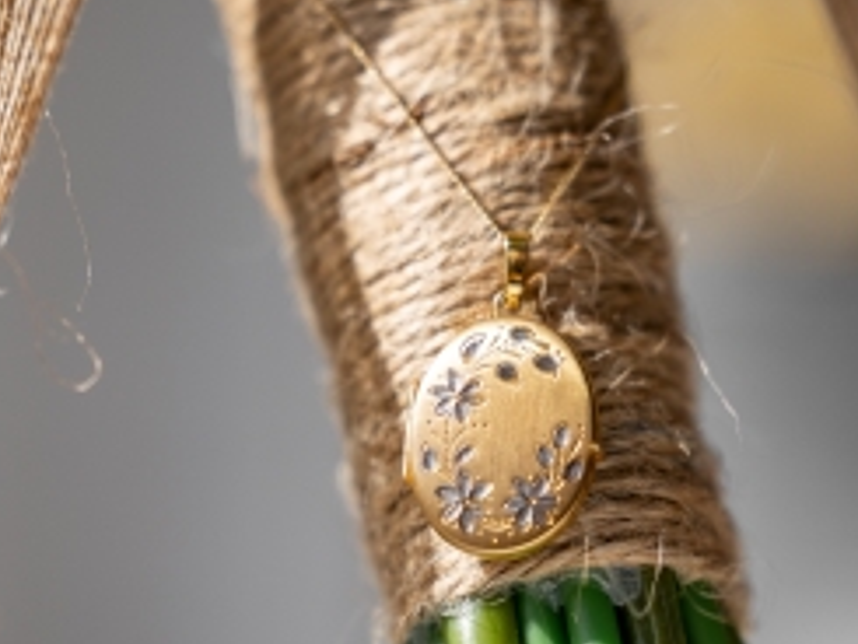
How far away from the viewer does the oval locket sit? Report lengths in cm.
Answer: Depth: 32.6 centimeters.
What's the distance from my viewpoint to the surface at x=281, y=460? Report lengths in cm.
Answer: It's 44.5 centimeters away.
What distance separates the surface at x=474, y=197 from the camera? Report lengths in cm.
Answer: About 34.2 centimeters from the camera.
Depth to the surface at x=579, y=390, please. Report lengths in cm.
Answer: Maybe 32.8 centimeters.
I'd like the distance from the camera to the surface at x=590, y=428. Report lengths in cm.
Answer: Roughly 32.7 centimeters from the viewpoint.
Measure how far the oval locket @ x=502, y=435 and the surface at x=474, y=197 are from each other. Report lengths in cm.
Answer: Roughly 2.9 centimeters in a straight line.
dist the surface at x=579, y=390 to the surface at x=590, y=428? Report lengths in cm.
Answer: approx 0.4 centimeters
